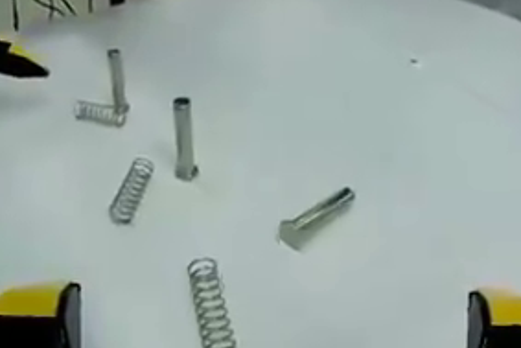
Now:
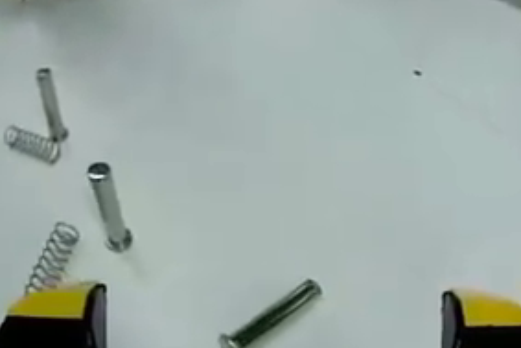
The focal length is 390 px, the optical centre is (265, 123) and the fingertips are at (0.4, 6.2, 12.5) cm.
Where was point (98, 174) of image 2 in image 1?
[181, 104]
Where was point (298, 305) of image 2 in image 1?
[339, 204]
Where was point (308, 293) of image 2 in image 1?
[346, 196]
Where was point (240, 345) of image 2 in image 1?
[297, 229]
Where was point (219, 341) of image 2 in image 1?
[281, 226]
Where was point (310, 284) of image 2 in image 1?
[347, 190]
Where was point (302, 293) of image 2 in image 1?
[342, 195]
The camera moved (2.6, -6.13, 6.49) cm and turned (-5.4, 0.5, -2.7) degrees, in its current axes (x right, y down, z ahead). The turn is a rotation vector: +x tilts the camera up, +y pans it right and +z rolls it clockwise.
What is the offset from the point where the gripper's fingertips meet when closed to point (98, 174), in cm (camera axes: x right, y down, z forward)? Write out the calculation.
Same point in image 1: (181, 104)
Lens distortion: significant, but it mostly cancels in the depth
Corrected for the turn = (181, 104) rotated by (5.4, -0.5, 2.7) degrees = (178, 63)
Parallax in y = 63 - 174 = -111 px
Pixels from centre = 63 - 123 = -60 px
Depth = (focal length * move down - pixels from centre * move ahead) / parallax = (390 * (-6.13) - (-60) * 6.49) / (-111) = (-2390.7 - (-389.4)) / (-111) = -2001.3 / (-111) = 18.0 cm
Right of the camera ≈ -8.3 cm
Down from the camera ≈ 2.5 cm
From the fingertips = (right, down, depth) - fingertips = (-8.3, 2.5, 18.0) - (0.4, 6.2, 12.5) = (-8.7, -3.7, 5.5) cm
Between the fingers? no
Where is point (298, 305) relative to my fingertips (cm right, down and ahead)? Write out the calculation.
Same point in image 1: (339, 204)
Lens distortion: too large to triangulate
Estimated depth ≈ 18.2 cm
Right of the camera ≈ 1.6 cm
Down from the camera ≈ 9.2 cm
From the fingertips = (right, down, depth) - fingertips = (1.6, 9.2, 18.2) - (0.4, 6.2, 12.5) = (1.2, 3.0, 5.7) cm
Between the fingers? no
